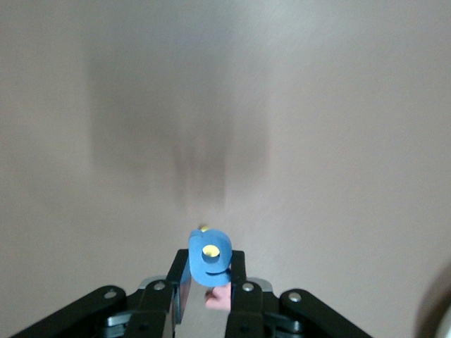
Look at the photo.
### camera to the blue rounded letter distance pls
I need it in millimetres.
Approximately 149 mm

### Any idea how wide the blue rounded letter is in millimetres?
Approximately 23 mm

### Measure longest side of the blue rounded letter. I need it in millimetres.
Approximately 33 mm

